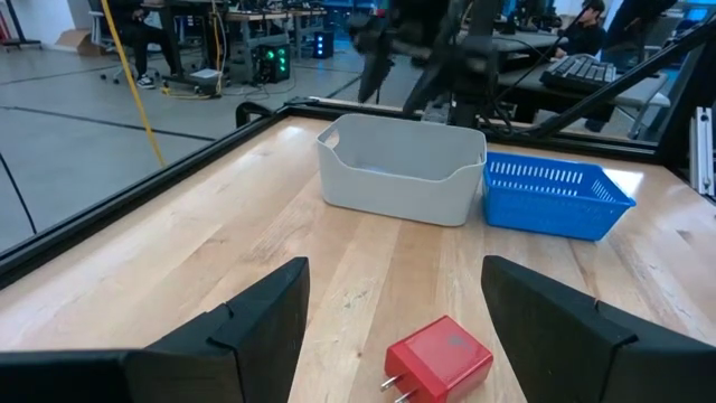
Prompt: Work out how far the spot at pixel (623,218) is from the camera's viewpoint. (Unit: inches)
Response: 18.1 inches or so.

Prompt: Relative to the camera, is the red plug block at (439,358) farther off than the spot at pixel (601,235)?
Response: no

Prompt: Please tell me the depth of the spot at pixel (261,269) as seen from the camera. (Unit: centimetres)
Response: Depth: 33.8 centimetres.

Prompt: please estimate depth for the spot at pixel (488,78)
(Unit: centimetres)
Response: The spot at pixel (488,78) sits about 38.8 centimetres away.

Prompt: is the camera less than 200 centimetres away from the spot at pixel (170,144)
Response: no

